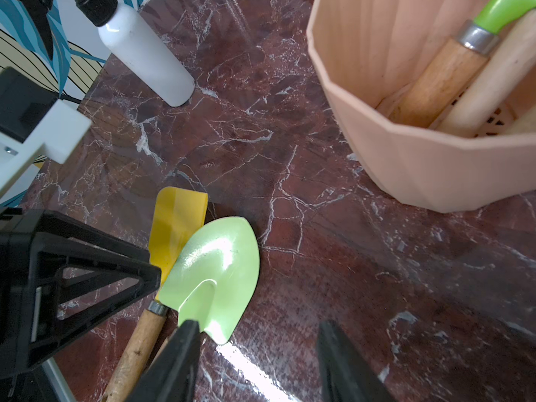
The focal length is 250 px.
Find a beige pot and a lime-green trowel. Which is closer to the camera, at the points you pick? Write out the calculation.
Beige pot: at (388, 12), depth ≈ 16.5 cm
Lime-green trowel: at (209, 286), depth ≈ 22.5 cm
Compare the depths: 16.5 < 22.5
Closer to the camera: beige pot
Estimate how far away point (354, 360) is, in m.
0.07
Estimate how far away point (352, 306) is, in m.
0.18
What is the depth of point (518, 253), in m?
0.15
